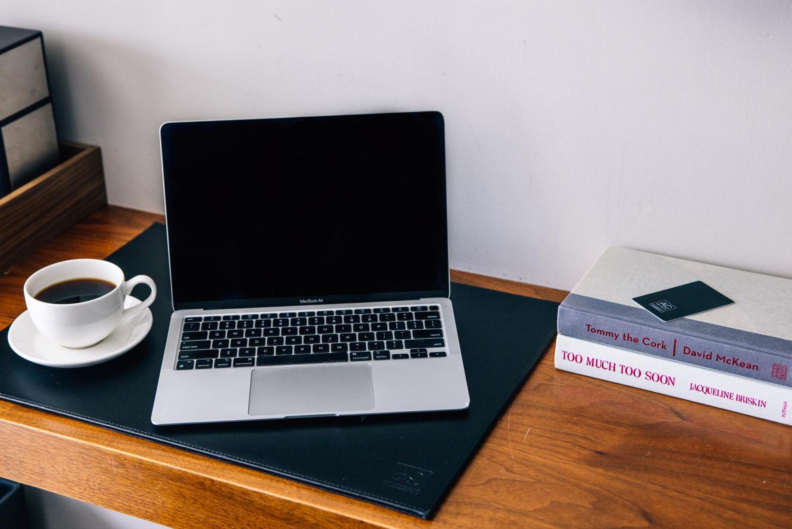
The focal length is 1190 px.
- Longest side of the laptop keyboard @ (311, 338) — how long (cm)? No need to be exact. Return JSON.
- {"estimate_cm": 26}
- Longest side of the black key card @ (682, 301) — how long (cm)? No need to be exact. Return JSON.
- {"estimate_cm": 10}
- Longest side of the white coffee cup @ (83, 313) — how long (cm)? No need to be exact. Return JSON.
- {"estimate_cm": 13}
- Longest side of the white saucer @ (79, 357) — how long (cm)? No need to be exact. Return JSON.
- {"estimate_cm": 14}
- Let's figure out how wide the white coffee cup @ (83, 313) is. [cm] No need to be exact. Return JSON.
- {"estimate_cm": 9}
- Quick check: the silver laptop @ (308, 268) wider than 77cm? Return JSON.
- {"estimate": false}
